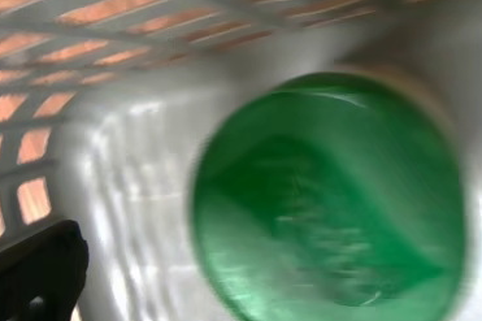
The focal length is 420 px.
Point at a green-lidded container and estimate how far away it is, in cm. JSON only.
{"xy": [328, 208], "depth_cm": 9.1}
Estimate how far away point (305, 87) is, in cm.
9.0
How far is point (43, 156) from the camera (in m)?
0.205
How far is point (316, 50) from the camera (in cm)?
17.1
